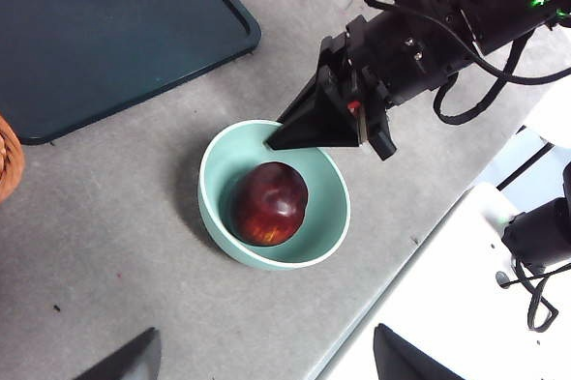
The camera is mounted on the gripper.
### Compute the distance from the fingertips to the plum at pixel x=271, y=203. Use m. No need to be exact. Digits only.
0.20

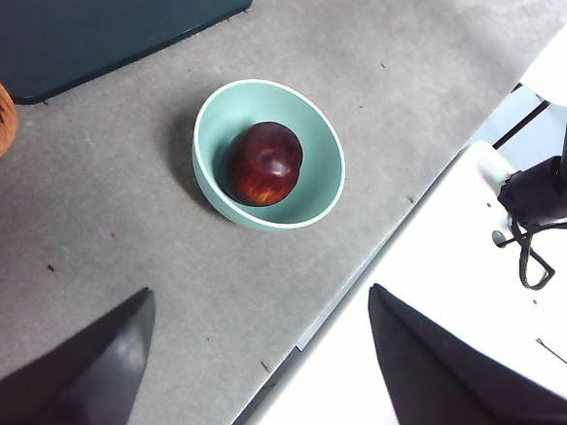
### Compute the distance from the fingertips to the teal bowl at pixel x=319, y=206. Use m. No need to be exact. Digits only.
0.22

